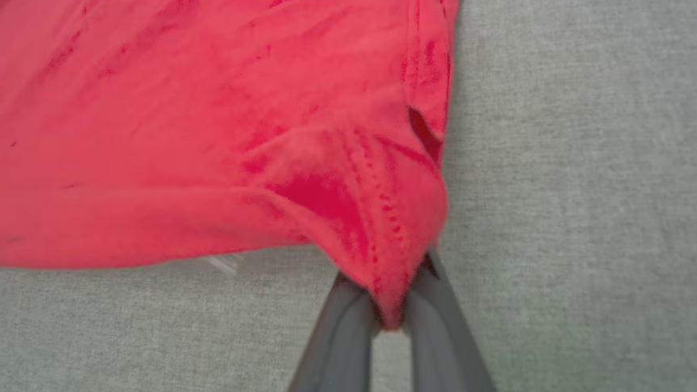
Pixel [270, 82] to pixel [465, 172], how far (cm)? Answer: ~10.1 cm
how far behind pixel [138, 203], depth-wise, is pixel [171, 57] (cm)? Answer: ~3.9 cm
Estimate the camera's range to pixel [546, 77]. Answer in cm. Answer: ~15.2 cm
